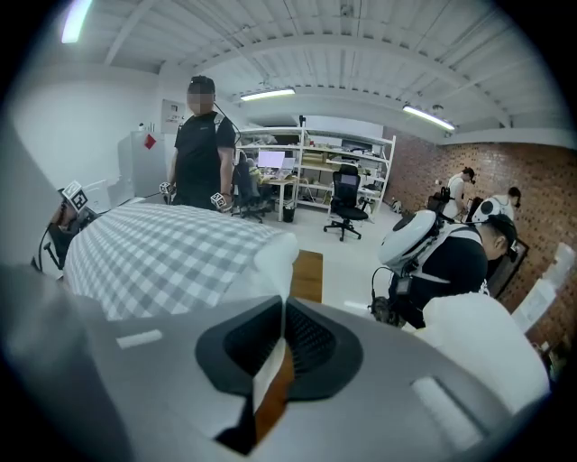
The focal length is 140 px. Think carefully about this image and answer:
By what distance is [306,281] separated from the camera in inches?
16.45

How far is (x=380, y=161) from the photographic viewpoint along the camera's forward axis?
9.284ft

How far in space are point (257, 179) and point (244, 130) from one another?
206.4 cm

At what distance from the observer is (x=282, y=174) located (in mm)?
2619

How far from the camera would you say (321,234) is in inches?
92.99

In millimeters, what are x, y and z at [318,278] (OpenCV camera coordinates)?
(100, 181, 431)

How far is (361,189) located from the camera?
281.7cm

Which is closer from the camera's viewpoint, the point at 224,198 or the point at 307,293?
the point at 307,293

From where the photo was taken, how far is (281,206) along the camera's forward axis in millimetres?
2559

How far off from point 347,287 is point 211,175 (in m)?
1.78

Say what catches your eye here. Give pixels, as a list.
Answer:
- checked pillowcase (163, 254)

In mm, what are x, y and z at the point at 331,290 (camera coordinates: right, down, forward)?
(484, 749, 1415)

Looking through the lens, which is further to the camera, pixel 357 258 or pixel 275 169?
pixel 275 169

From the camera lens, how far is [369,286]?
1446 millimetres

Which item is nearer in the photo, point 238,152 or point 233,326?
point 233,326

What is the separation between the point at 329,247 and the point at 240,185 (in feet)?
5.84

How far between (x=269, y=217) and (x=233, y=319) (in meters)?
2.69

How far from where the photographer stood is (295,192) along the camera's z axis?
3050 mm
